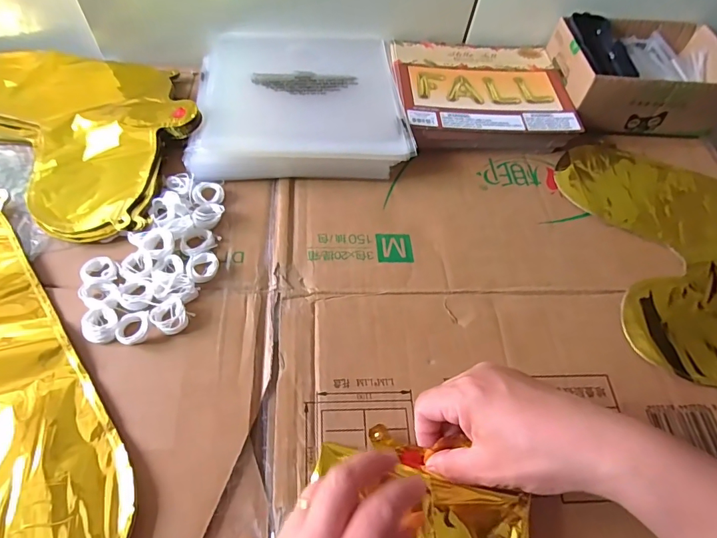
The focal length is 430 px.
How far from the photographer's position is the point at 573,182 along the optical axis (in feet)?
1.564

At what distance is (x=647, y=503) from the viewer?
0.226 meters

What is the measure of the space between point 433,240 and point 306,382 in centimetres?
18.3

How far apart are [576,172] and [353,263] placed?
10.91 inches

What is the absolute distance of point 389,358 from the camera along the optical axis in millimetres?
351

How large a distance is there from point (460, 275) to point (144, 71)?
0.465 meters

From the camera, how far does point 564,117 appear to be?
0.493 meters

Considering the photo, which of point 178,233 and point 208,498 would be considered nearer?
point 208,498

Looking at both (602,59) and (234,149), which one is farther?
(602,59)

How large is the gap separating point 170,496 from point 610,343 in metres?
0.367

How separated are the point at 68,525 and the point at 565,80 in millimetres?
632

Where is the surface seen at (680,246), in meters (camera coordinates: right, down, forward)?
(0.318, -0.022, 0.442)

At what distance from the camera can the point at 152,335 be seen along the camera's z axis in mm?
340

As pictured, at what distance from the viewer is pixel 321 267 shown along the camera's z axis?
0.391m

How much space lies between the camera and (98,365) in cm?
32.5

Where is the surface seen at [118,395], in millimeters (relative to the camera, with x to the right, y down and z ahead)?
(-182, 95, 315)

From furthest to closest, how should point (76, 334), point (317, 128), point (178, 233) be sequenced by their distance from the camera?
point (317, 128) > point (178, 233) > point (76, 334)

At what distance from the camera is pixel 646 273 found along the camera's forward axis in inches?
16.58

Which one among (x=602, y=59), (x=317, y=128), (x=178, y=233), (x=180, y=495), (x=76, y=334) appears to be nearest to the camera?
(x=180, y=495)

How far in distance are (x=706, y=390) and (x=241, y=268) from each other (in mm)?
405

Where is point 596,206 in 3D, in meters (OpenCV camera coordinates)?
(0.248, -0.065, 0.462)

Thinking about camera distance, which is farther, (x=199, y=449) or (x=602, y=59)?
(x=602, y=59)

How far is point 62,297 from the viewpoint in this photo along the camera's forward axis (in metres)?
0.355
